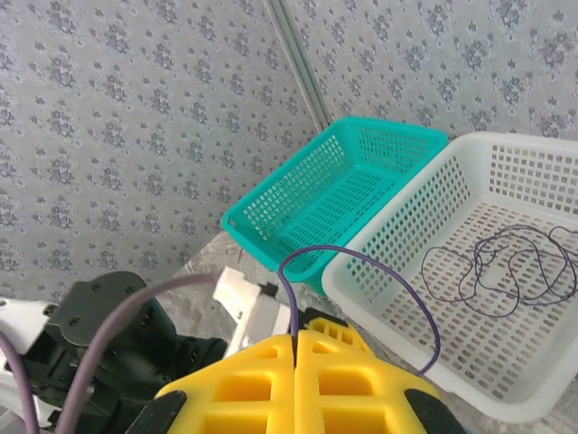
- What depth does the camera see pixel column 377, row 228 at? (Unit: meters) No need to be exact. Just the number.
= 0.48
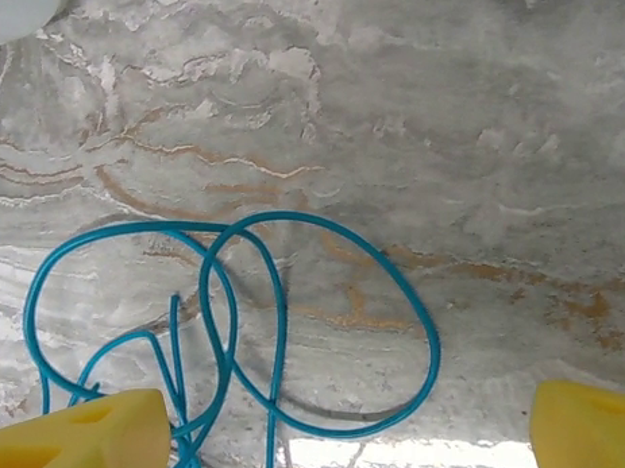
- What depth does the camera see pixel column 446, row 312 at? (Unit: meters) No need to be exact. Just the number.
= 0.11
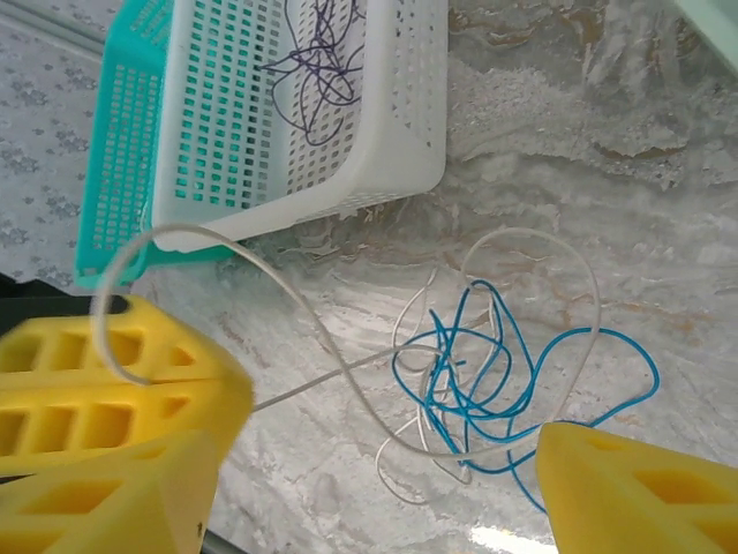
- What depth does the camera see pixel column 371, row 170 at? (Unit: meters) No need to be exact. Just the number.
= 0.21
